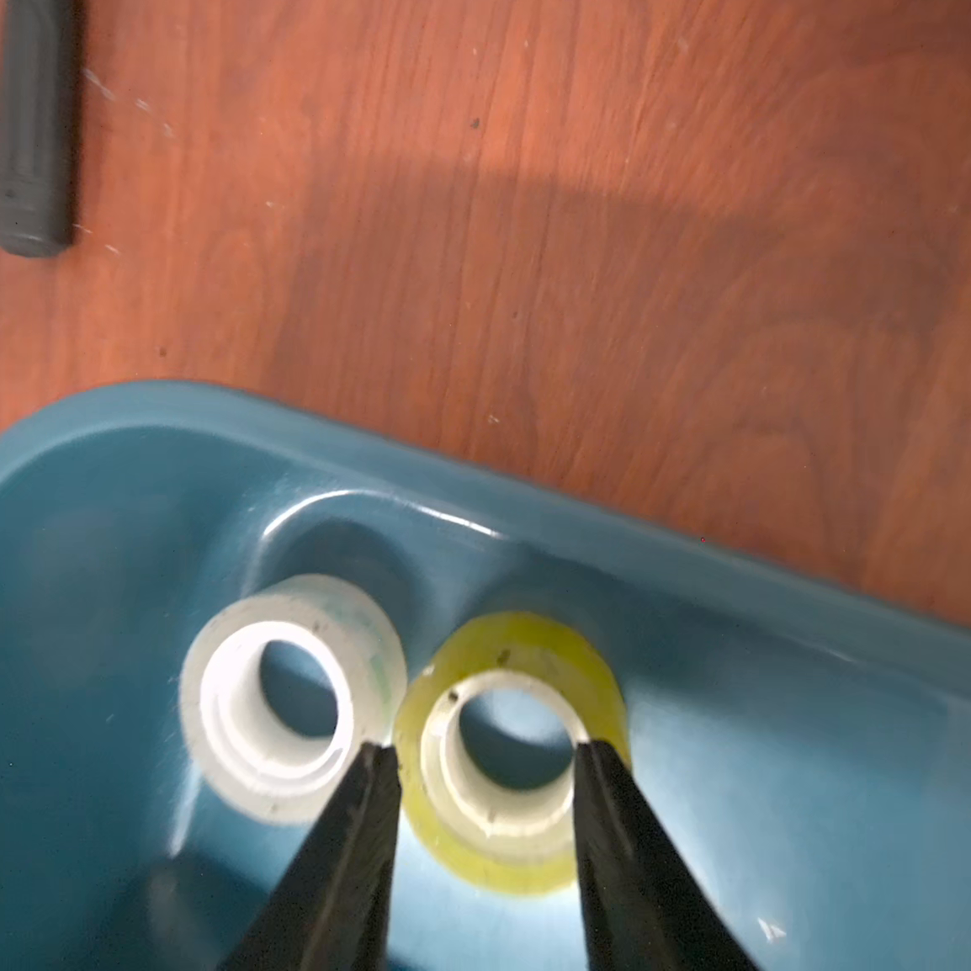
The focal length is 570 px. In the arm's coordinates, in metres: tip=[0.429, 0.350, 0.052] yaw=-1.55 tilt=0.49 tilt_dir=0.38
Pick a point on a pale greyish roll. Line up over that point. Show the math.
Pale greyish roll: pixel (278, 687)
Spot straight below the gripper: (523, 713)
Error right in the picture ≈ -0.061 m
Error up in the picture ≈ -0.002 m
Picture right, in the arm's axes = (cos(yaw), sin(yaw)) = (cos(-1.55), sin(-1.55)) = (0.021, -1.000)
Picture up, in the arm's axes = (-sin(yaw), cos(yaw)) = (1.000, 0.021)
Move = error right × picture right + error up × picture up = -0.061 × (0.021, -1.000) + (-0.002) × (1.000, 0.021) = (-0.003, 0.061) m
Target = tip + move = (0.429, 0.350) + (-0.003, 0.061) = (0.426, 0.411) m
Distance to move = √((-0.003)² + 0.061²) = 0.061 m
Lined up before moving (within 0.02 m)? 0.061 ≥ 0.02, so no
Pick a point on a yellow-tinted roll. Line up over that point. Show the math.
Yellow-tinted roll: pixel (513, 651)
Spot straight below the gripper: (523, 713)
Error right in the picture ≈ -0.001 m
Error up in the picture ≈ 0.016 m
Picture right, in the arm's axes = (cos(yaw), sin(yaw)) = (cos(-1.55), sin(-1.55)) = (0.021, -1.000)
Picture up, in the arm's axes = (-sin(yaw), cos(yaw)) = (1.000, 0.021)
Move = error right × picture right + error up × picture up = -0.001 × (0.021, -1.000) + 0.016 × (1.000, 0.021) = (0.016, 0.001) m
Target = tip + move = (0.429, 0.350) + (0.016, 0.001) = (0.445, 0.351) m
Distance to move = √(0.016² + 0.001²) = 0.016 m
Lined up before moving (within 0.02 m)? 0.016 < 0.02, so yes
